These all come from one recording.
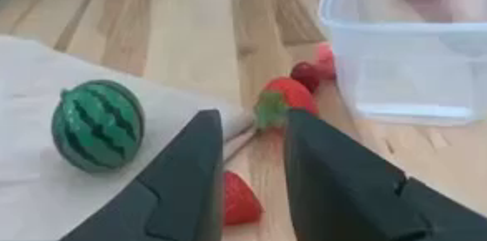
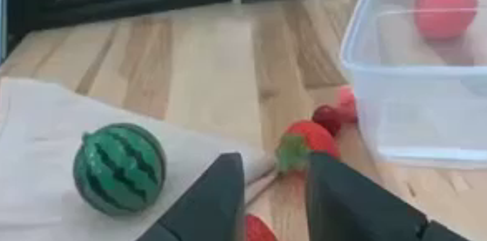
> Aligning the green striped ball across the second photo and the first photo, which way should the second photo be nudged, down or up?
Up.
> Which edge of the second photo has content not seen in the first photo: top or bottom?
Top.
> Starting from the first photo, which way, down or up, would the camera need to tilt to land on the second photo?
Up.
